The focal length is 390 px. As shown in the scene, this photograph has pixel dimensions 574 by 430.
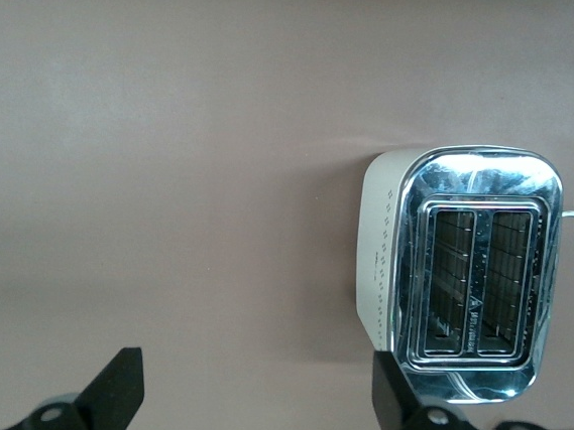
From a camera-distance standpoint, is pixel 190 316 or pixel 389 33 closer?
pixel 389 33

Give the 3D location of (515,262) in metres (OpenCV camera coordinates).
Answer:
(0.217, 0.045, 0.367)

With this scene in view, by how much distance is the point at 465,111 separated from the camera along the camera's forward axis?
1.666 feet

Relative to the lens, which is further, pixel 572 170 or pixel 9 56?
pixel 572 170

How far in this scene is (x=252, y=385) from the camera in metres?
0.560

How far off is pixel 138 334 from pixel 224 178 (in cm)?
25.2

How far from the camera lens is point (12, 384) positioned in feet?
1.810

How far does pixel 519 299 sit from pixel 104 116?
1.697ft

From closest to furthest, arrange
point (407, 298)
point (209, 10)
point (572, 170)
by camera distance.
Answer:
point (407, 298), point (209, 10), point (572, 170)

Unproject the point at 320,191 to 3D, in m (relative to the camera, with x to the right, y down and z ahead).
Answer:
(0.044, -0.031, 0.520)

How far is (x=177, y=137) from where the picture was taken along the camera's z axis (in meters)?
0.505

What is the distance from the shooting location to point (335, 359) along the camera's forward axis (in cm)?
55.6

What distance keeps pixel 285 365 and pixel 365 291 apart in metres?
0.179

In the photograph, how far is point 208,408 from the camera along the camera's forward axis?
1.849 feet

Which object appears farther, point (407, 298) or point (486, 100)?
point (486, 100)

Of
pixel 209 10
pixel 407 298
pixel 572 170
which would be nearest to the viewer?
pixel 407 298

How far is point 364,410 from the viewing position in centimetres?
56.9

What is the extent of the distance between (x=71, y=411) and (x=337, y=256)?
0.443 meters

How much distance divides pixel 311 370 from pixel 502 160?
0.381m

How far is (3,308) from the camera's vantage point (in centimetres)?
53.5

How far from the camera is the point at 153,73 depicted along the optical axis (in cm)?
49.3

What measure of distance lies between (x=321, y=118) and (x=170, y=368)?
40.6 cm

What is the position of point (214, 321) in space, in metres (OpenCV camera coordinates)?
(-0.101, 0.149, 0.544)
